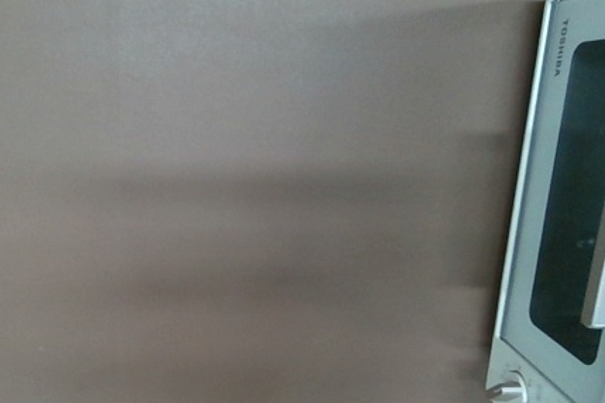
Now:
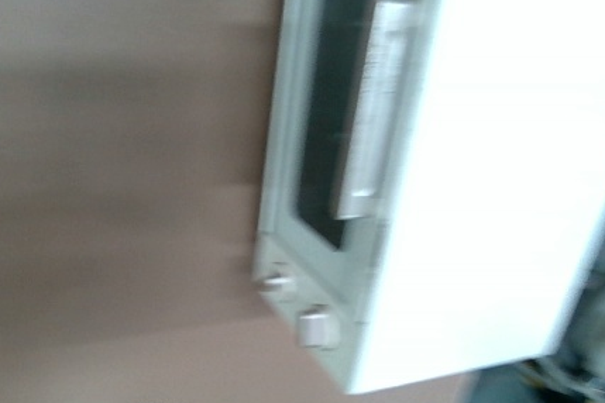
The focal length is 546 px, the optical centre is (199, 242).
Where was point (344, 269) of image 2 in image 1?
[599, 385]
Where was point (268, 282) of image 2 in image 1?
[503, 391]
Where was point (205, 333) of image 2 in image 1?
out of view
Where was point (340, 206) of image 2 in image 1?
[596, 314]
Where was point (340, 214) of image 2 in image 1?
[596, 323]
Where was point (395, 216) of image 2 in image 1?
out of view
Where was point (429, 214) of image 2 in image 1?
out of view
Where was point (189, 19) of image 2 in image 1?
[428, 130]
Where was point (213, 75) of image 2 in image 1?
[449, 181]
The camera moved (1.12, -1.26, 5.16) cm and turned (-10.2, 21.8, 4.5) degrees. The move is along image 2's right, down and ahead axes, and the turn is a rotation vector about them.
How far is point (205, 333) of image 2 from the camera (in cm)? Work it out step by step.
In image 1: out of view, so can't triangulate
Depth ≈ 60.6 cm
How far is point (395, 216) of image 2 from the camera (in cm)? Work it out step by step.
In image 1: out of view, so can't triangulate
Depth ≈ 34.6 cm
